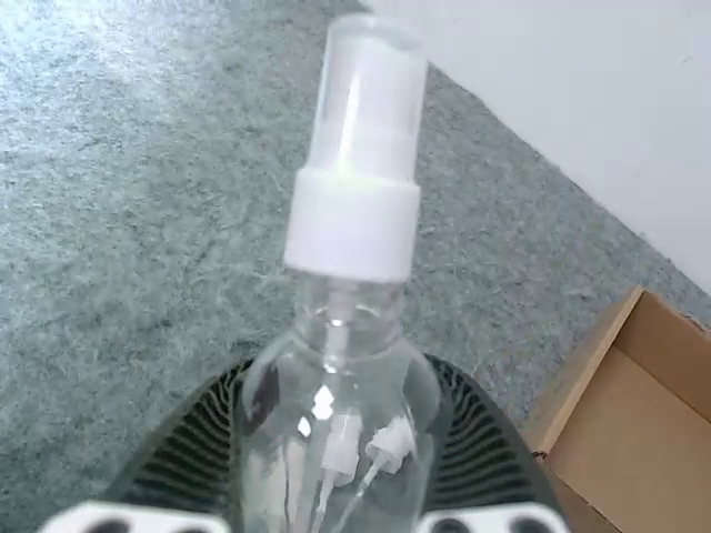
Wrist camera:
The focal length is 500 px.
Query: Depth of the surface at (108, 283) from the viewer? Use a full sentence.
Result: From the lens, the surface at (108, 283) is about 27.4 centimeters away.
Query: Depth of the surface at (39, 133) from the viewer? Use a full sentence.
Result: From the lens, the surface at (39, 133) is about 32.5 centimeters away.
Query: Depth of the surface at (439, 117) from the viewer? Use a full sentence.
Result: From the lens, the surface at (439, 117) is about 46.7 centimeters away.
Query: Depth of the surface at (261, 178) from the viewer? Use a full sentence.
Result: From the lens, the surface at (261, 178) is about 35.4 centimeters away.
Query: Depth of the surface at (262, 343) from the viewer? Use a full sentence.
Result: From the lens, the surface at (262, 343) is about 27.4 centimeters away.
